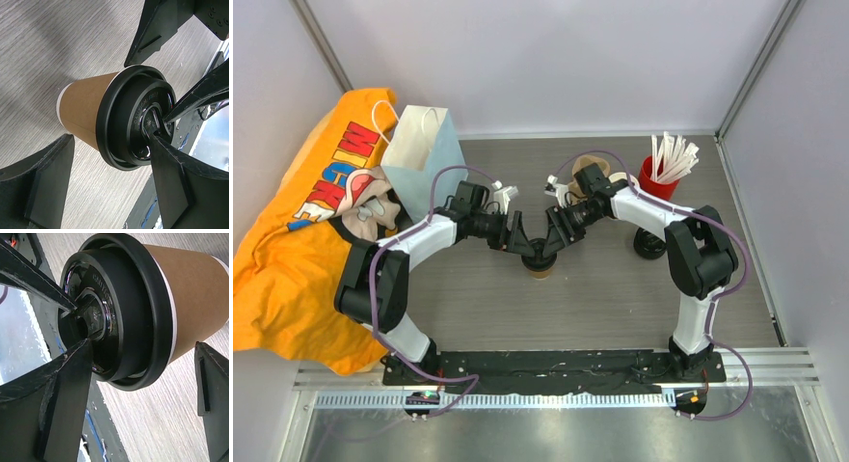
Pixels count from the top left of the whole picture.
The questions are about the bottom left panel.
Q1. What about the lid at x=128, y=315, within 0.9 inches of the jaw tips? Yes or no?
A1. No.

